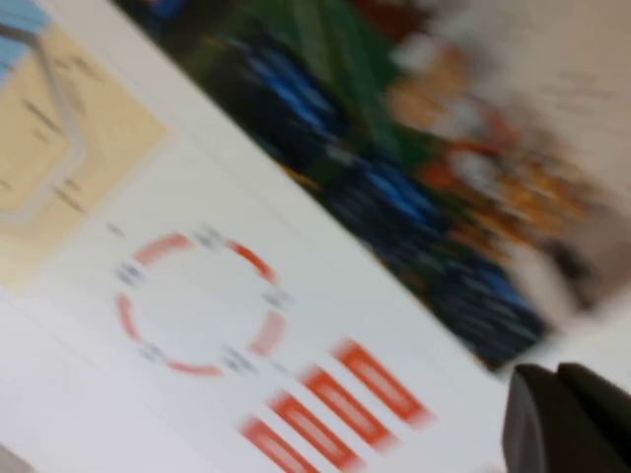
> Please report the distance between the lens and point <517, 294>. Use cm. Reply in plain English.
The z-distance from the camera to point <517, 294> is 15.2 centimeters.
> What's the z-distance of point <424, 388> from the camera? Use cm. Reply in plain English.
The range from the camera to point <424, 388> is 16.5 centimeters.
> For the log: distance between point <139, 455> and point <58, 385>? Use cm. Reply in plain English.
The vector from point <139, 455> to point <58, 385> has a length of 3.1 centimeters.
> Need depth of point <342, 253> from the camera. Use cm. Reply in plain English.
The camera sees point <342, 253> at a depth of 15.0 centimeters.
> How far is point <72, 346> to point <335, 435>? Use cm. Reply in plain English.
Point <72, 346> and point <335, 435> sit about 7.7 centimeters from each other.
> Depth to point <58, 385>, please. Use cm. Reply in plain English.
The depth of point <58, 385> is 16.9 centimeters.
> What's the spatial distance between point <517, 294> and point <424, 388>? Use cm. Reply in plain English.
Measured point to point, point <517, 294> and point <424, 388> are 3.6 centimeters apart.
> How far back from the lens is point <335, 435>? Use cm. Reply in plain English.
Seen from the camera, point <335, 435> lies at a depth of 17.1 centimeters.
